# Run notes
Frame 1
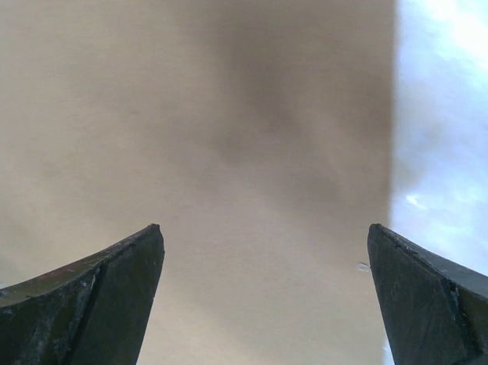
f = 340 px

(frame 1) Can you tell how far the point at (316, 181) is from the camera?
170 millimeters.
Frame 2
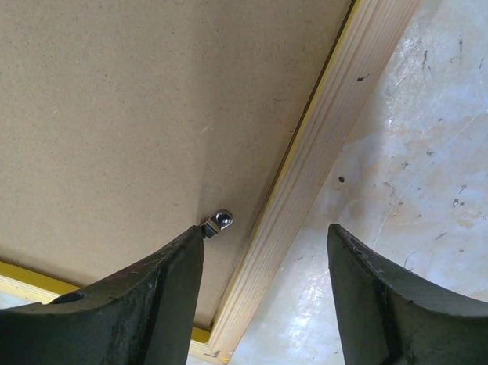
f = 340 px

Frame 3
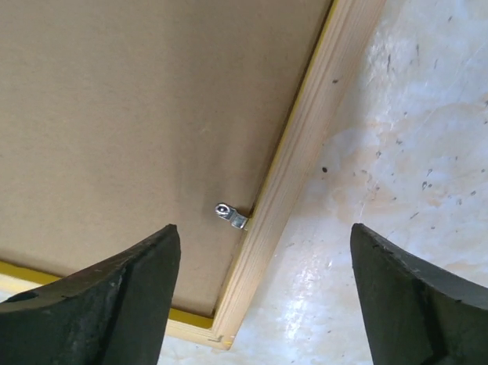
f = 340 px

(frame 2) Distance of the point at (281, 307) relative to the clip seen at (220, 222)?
65 millimeters.
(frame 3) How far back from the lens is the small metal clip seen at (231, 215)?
169 millimeters.
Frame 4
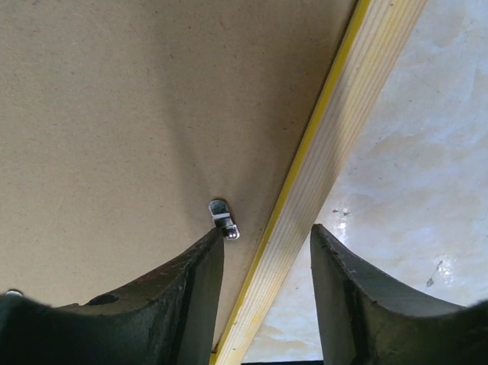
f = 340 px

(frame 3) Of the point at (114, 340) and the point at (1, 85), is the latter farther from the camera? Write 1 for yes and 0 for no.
1
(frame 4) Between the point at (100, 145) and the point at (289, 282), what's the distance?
118 millimeters.
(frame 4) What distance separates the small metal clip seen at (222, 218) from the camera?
156 millimeters.
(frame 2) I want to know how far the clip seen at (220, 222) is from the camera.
156 millimeters.
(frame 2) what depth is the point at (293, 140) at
129 millimeters.
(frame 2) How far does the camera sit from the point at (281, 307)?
184 millimeters.
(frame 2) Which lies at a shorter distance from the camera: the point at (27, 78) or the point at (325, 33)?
The point at (325, 33).
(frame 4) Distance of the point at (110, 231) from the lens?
168 millimeters.
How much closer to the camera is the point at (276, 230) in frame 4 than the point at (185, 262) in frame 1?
69 millimeters.
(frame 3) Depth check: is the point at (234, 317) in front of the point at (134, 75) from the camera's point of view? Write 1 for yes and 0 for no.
0
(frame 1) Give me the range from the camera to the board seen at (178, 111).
178 millimeters.
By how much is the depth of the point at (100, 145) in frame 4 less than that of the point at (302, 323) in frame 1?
75 millimeters.
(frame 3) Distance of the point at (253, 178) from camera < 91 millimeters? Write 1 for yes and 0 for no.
0
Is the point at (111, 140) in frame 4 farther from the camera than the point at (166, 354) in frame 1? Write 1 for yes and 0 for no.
0
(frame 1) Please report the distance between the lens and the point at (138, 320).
121 millimeters.
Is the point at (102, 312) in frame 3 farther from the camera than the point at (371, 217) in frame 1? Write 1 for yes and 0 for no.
0
